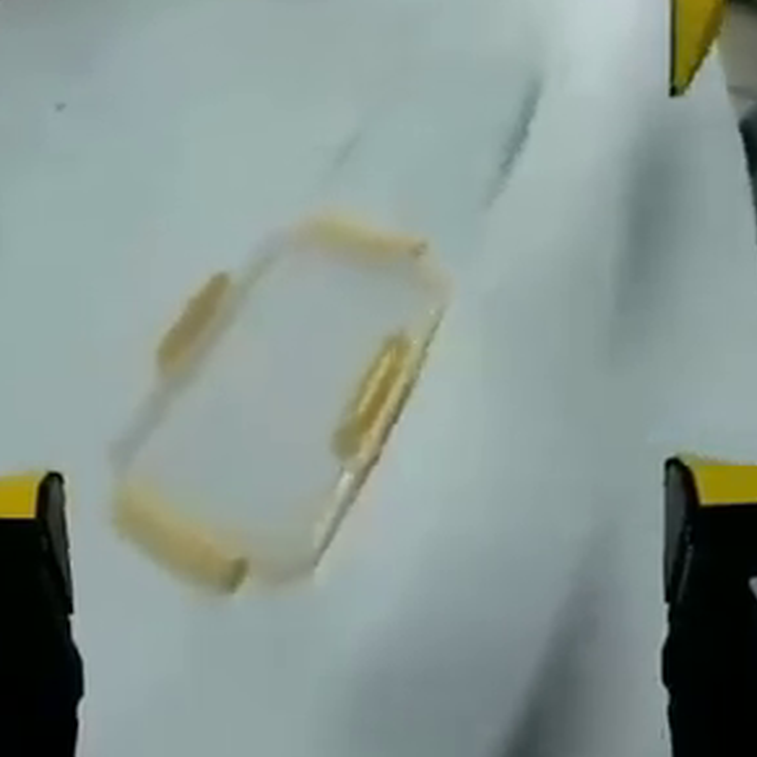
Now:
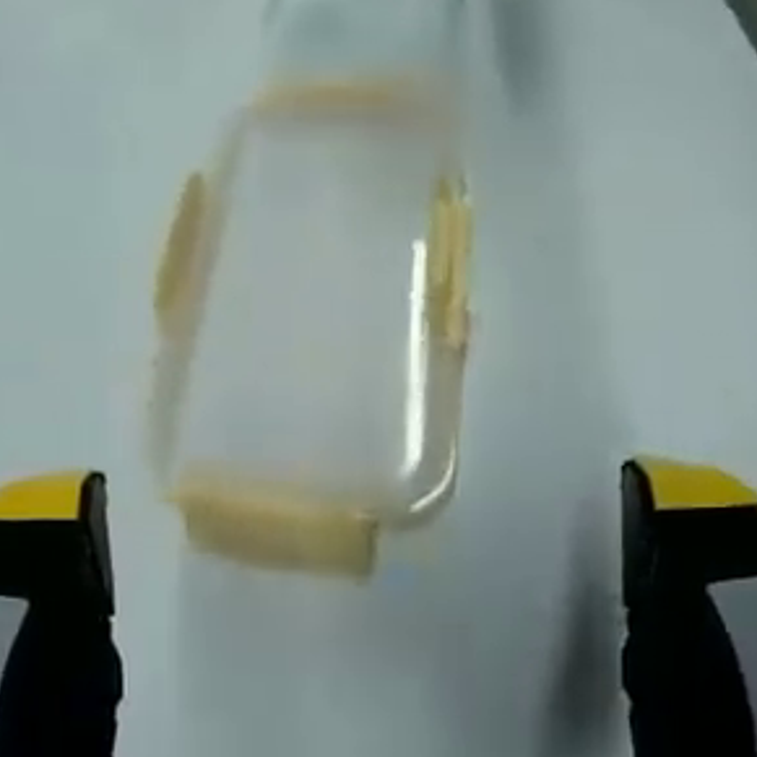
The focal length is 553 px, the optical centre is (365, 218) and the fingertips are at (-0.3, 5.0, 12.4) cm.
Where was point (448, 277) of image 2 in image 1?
[372, 412]
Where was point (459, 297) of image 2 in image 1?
[379, 428]
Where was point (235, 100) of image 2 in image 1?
[286, 219]
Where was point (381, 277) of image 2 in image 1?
[329, 395]
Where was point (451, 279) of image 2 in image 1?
[374, 414]
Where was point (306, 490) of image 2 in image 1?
[206, 523]
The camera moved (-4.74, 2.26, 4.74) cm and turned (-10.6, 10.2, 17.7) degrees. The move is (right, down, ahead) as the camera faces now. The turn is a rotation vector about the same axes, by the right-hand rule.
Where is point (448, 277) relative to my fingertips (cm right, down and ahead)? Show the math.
In image 1: (372, 412)
Lens distortion: small
Without the rotation = (372, 412) rotated by (10.6, -10.2, -17.7) degrees = (317, 309)
Parallax in x = 317 - 448 = -131 px
Pixels from centre = 317 - 365 = -48 px
Depth = (focal length * move right - pixels from centre * move ahead) / parallax = (553 * (-4.74) - (-48) * 4.74) / (-131) = (-2621.22 - (-227.52)) / (-131) = -2393.7 / (-131) = 18.3 cm
Right of the camera = (x - centre x) * depth / focal length = (448 - 365) * 18.3 / 553 = 2.7 cm
Down from the camera = (y - centre y) * depth / focal length = (277 - 218) * 18.3 / 553 = 2.0 cm
From the fingertips = (right, down, depth) - fingertips = (2.7, 2.0, 18.3) - (-0.3, 5.0, 12.4) = (3.0, -3.0, 5.9) cm
Between the fingers? no
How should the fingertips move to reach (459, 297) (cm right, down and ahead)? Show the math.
In image 1: (379, 428)
Lens distortion: small
Without the rotation = (379, 428) rotated by (10.6, -10.2, -17.7) degrees = (328, 320)
Parallax in x = 328 - 459 = -131 px
Pixels from centre = 328 - 365 = -37 px
Depth = (focal length * move right - pixels from centre * move ahead) / parallax = (553 * (-4.74) - (-37) * 4.74) / (-131) = (-2621.22 - (-175.38)) / (-131) = -2445.84 / (-131) = 18.7 cm
Right of the camera = (x - centre x) * depth / focal length = (459 - 365) * 18.7 / 553 = 3.2 cm
Down from the camera = (y - centre y) * depth / focal length = (297 - 218) * 18.7 / 553 = 2.7 cm
From the fingertips = (right, down, depth) - fingertips = (3.2, 2.7, 18.7) - (-0.3, 5.0, 12.4) = (3.5, -2.3, 6.3) cm
Between the fingers? no
